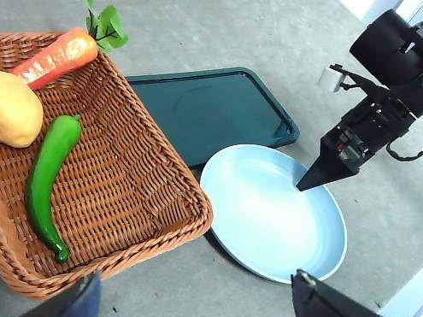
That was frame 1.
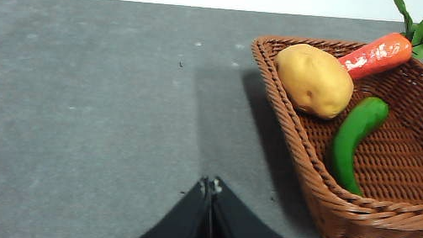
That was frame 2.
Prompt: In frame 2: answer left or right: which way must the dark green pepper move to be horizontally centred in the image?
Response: left

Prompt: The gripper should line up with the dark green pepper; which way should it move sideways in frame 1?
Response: left

